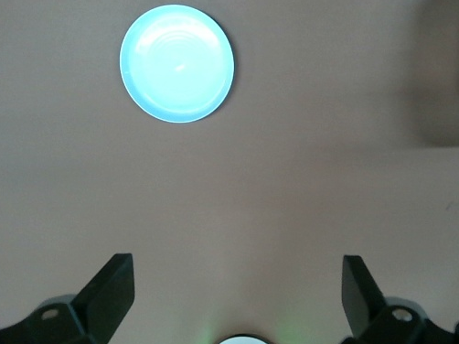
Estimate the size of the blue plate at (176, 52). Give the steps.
True span ~ 18.4 cm
Edge pixels: (176, 5), (176, 122)
Span in pixels = 122 - 5 = 117 px
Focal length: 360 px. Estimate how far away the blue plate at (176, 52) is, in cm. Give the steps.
Distance from the camera = focal length * true span / span in pixels = 360 * 18.4 / 117 = 56.6 cm
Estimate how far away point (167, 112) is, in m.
0.591
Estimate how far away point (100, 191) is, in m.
0.641
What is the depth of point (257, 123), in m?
0.597
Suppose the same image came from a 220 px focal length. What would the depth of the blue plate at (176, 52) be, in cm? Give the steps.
Distance from the camera = focal length * true span / span in pixels = 220 * 18.4 / 117 = 34.6 cm
